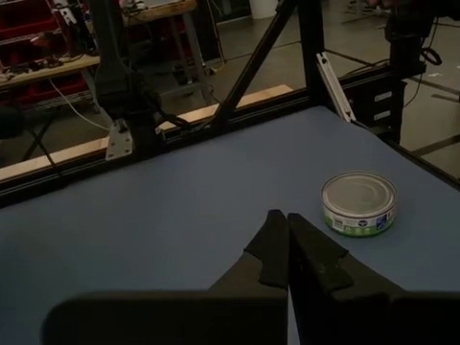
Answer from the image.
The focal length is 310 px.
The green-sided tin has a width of 8 centimetres.
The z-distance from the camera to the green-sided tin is 36 centimetres.
